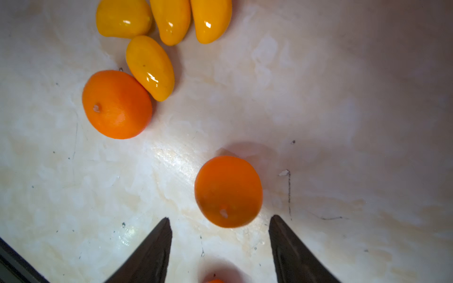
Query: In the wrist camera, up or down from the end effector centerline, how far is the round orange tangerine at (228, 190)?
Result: On the wrist cam picture, the round orange tangerine at (228, 190) is away from where the fingers aim, vertically, by 2.2 cm up.
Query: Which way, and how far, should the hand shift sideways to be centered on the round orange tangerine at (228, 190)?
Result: In the left-right direction, the round orange tangerine at (228, 190) is displaced from the claw by 0.4 cm right.
